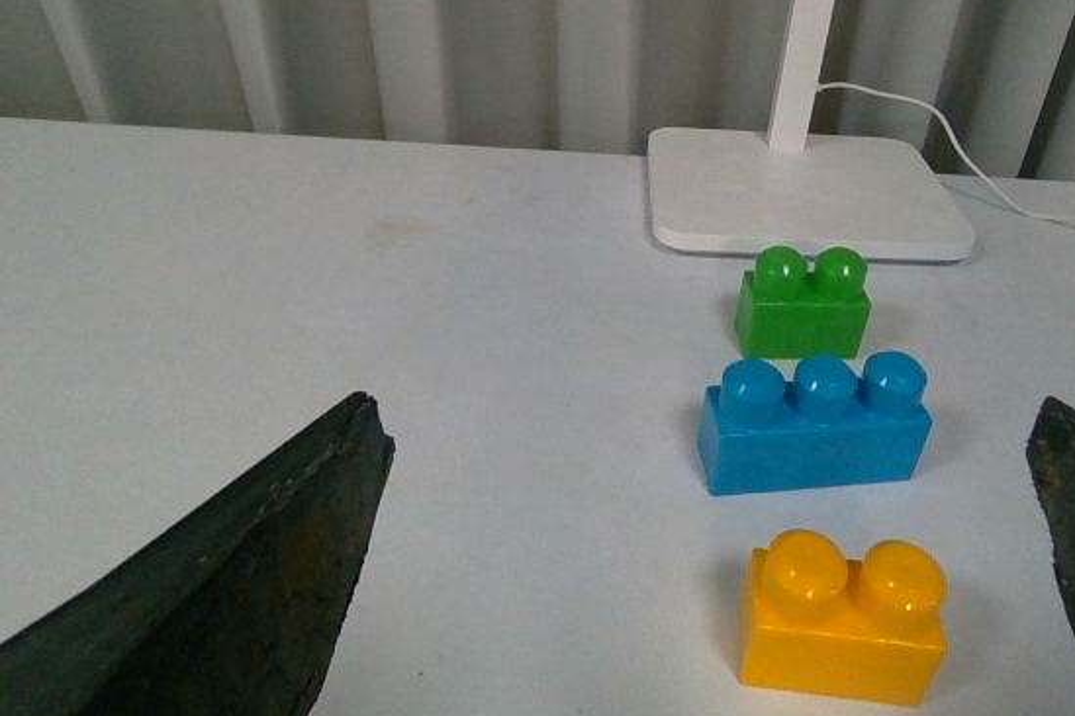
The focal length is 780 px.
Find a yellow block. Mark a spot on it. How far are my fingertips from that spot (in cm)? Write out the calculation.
Where the fingertips would meet: pixel (694, 442), depth ≈ 10.2 cm
Yellow block: pixel (837, 626), depth ≈ 25.6 cm
Forward = object depth − fingertip depth = 25.6 − 10.2 = 15.4 cm
Right of the fingertips ≈ 6.1 cm
Down from the fingertips ≈ 9.4 cm
Distance = √(forward² + right² + down²) = √(15.4² + 6.1² + 9.4²) = 19.0 cm
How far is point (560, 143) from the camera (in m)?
0.695
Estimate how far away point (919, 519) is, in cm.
34.5
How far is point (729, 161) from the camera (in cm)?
60.8
